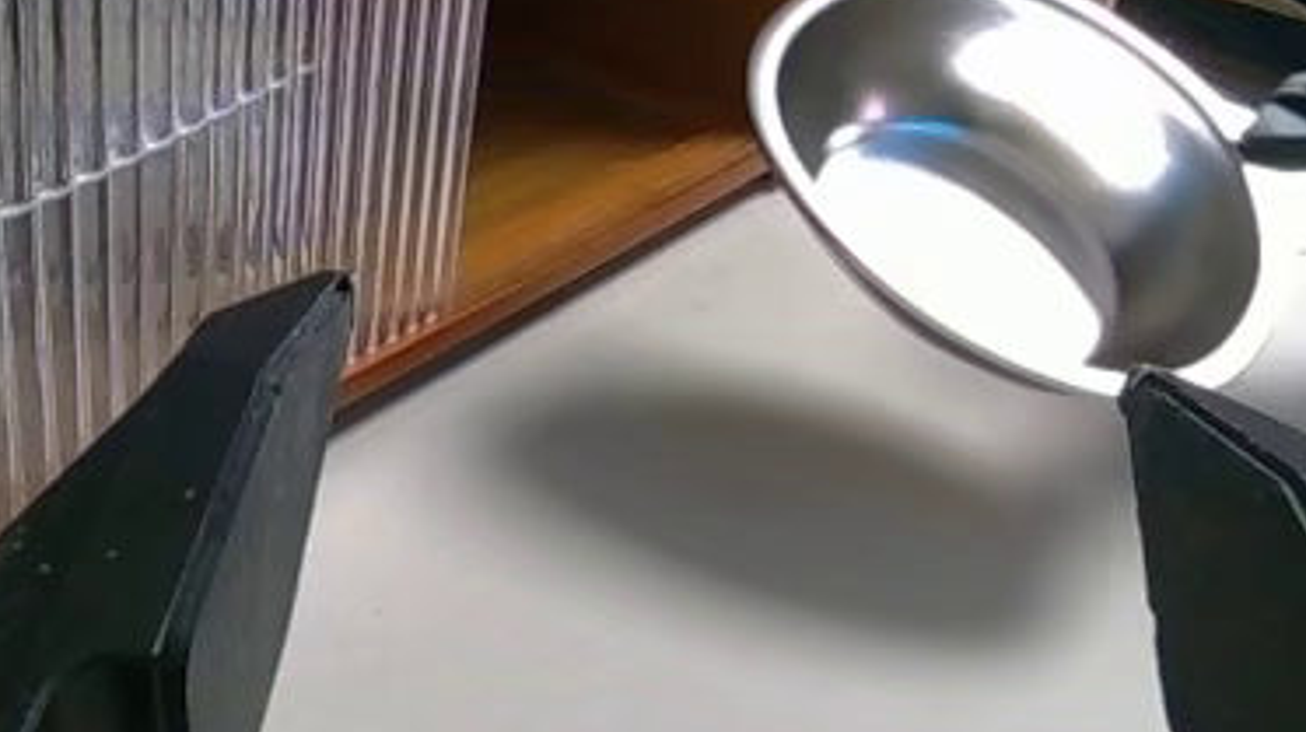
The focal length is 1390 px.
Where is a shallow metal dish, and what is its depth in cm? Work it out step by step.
Location: (1024, 176)
Edge pixels: (784, 9), (1260, 343)
Size in the image = √((1260 - 784)² + (343 - 9)²) = 581 px
Physical size ≈ 14.3 cm
Distance from the camera = focal length · physical size / size in the image = 1390 · 14.3 / 581 = 34.2 cm
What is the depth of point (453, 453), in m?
0.341
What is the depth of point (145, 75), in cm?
24.9
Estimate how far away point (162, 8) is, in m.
0.247
